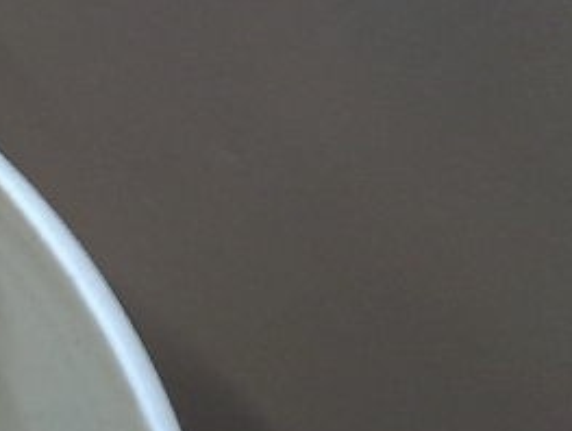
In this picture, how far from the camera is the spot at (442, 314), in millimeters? 255 mm
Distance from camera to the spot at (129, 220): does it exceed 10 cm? yes
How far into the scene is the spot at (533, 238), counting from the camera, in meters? 0.25 m
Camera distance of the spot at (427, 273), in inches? 10 in
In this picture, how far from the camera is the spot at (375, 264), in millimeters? 256 mm
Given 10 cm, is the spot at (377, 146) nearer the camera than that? no
